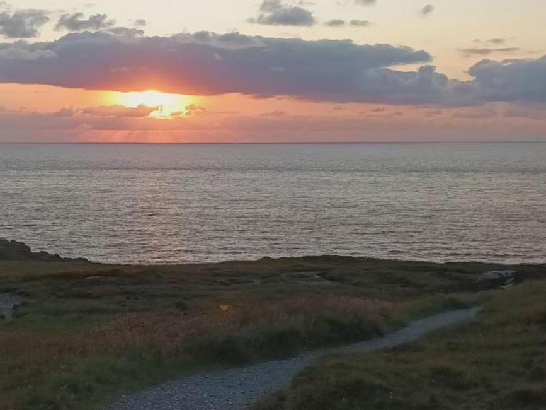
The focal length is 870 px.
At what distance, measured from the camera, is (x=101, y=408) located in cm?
2104

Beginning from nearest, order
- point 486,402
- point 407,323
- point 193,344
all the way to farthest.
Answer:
point 486,402, point 193,344, point 407,323

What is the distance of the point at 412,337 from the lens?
1321 inches

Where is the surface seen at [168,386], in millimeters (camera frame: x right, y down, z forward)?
(-2952, 5102, 24249)

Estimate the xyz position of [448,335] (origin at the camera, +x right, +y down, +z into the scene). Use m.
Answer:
(6.26, 4.75, 32.29)

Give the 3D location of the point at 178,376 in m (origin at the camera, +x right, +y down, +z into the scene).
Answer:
(-2.82, 5.08, 25.61)

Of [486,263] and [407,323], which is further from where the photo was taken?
[486,263]

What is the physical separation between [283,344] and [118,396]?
30.1 ft

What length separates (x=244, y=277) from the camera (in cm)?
6322

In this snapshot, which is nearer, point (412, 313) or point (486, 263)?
point (412, 313)

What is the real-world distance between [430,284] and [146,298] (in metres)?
22.4

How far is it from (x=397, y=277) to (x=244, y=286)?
1343cm

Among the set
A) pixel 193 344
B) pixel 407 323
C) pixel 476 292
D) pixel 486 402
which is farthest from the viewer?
pixel 476 292

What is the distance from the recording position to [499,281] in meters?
60.0

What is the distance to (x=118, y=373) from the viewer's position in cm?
2421

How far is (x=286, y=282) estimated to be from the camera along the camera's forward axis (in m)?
60.8

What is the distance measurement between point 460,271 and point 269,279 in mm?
17155

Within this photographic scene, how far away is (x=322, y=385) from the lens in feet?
70.2

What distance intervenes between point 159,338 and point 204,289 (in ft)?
89.0

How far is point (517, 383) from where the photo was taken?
73.5ft

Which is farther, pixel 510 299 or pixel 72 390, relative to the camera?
pixel 510 299

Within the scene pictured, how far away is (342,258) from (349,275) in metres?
12.1

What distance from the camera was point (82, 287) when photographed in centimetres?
5214
